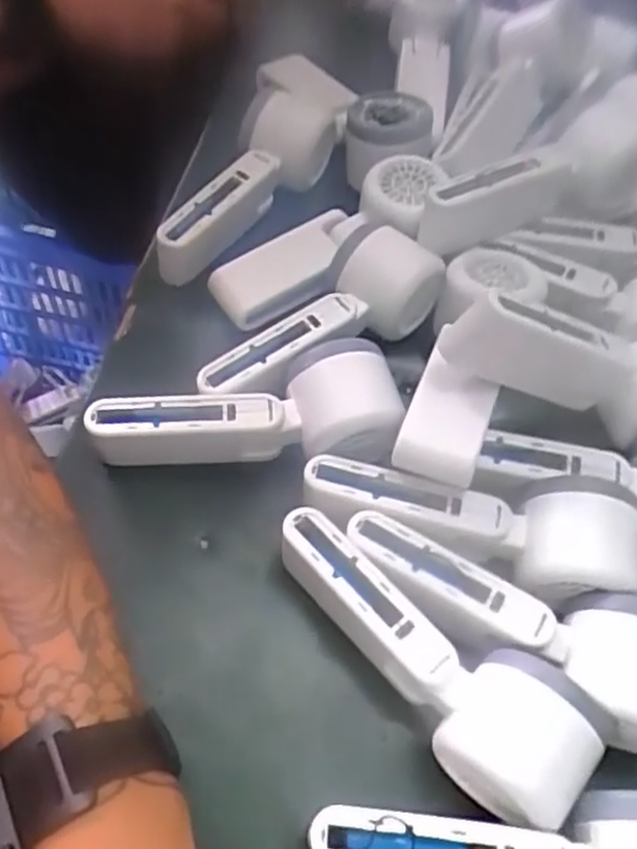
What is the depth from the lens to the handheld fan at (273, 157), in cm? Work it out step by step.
Edge pixels: (312, 62), (173, 286)
Actual span across the view: about 17.9 cm
Span in pixels = sqrt((312 - 173)^2 + (286 - 62)^2) = 264 px
Focal length: about 710 px
Depth = focal length * actual span / span in pixels = 710 * 17.9 / 264 = 48.1 cm
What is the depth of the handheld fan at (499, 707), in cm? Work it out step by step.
Edge pixels: (283, 556), (589, 779)
Actual span across the view: about 17.5 cm
Span in pixels = sqrt((589 - 283)^2 + (779 - 556)^2) = 379 px
Depth = focal length * actual span / span in pixels = 710 * 17.5 / 379 = 32.8 cm
